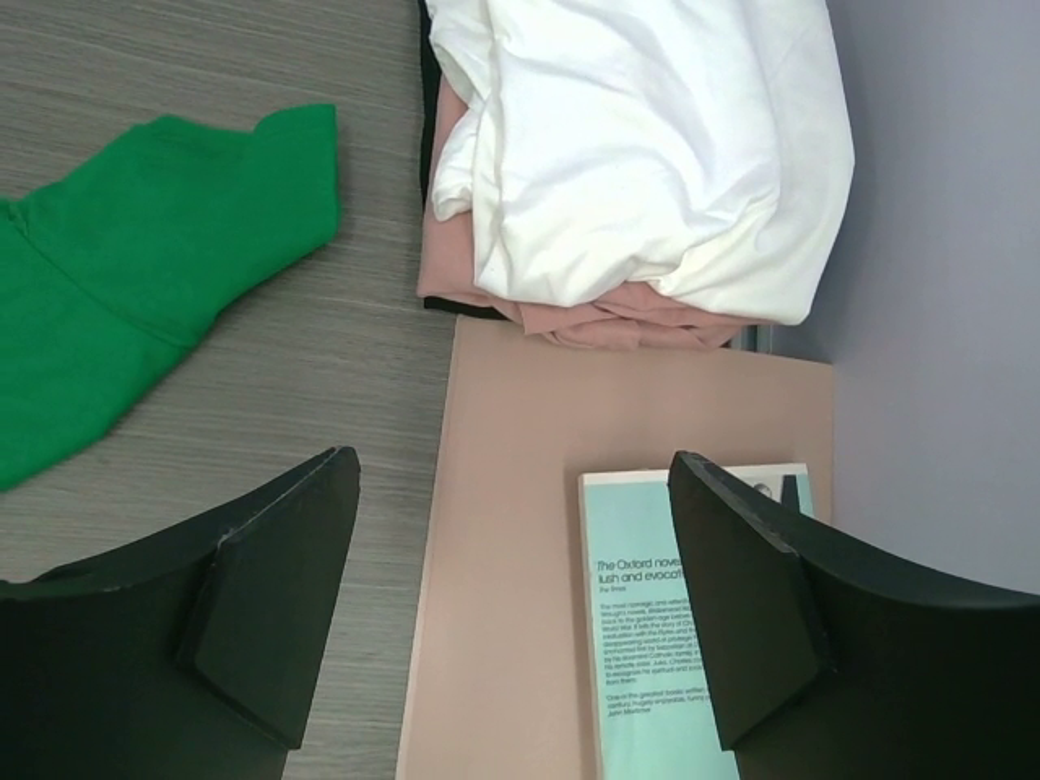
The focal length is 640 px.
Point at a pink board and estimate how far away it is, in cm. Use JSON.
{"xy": [520, 618], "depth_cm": 34.5}
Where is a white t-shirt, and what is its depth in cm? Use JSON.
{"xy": [650, 147], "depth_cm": 31.8}
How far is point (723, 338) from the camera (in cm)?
38.0
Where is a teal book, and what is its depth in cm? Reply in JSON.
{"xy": [668, 618], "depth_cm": 32.9}
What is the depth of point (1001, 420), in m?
0.284
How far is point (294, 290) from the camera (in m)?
0.358
